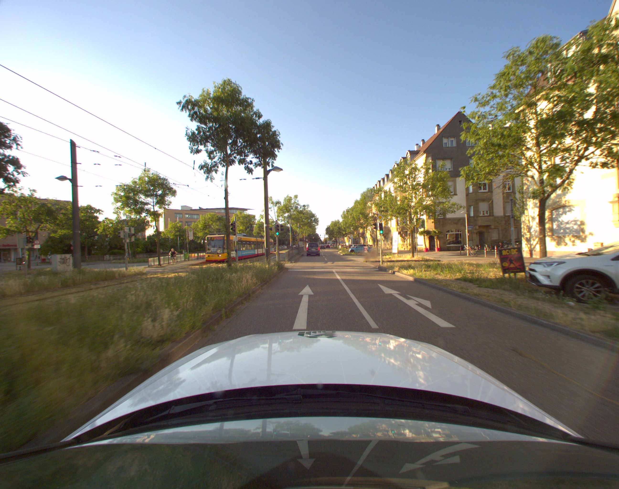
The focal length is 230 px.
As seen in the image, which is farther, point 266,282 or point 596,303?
point 266,282

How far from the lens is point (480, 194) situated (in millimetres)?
33885

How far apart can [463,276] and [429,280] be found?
4.14 feet

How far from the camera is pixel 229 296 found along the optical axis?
5243mm

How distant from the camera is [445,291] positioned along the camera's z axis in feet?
24.2

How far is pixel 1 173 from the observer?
9.18 m

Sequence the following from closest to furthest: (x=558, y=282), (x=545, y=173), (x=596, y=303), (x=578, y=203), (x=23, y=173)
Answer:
(x=596, y=303) → (x=558, y=282) → (x=545, y=173) → (x=23, y=173) → (x=578, y=203)

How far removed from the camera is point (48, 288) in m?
10.3

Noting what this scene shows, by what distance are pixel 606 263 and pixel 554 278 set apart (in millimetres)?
966

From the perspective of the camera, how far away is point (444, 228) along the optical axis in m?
34.9

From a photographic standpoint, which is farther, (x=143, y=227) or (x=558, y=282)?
(x=143, y=227)

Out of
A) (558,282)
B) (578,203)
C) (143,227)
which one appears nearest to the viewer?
(558,282)

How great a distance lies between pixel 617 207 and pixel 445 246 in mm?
22253

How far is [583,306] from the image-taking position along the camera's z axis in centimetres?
500

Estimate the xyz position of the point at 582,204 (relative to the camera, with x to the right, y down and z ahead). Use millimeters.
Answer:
(17323, -2493, 14946)

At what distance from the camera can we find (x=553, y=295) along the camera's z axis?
5.94m

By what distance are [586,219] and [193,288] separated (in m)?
22.4

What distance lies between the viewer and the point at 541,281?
625cm

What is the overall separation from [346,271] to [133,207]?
18667 mm

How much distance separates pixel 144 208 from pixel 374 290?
20.2 meters

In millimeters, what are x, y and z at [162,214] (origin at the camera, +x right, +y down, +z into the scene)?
(-13735, -2545, 21053)

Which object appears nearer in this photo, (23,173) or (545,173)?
(545,173)

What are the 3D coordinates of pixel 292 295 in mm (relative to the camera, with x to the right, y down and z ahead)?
(-663, 1606, 7209)
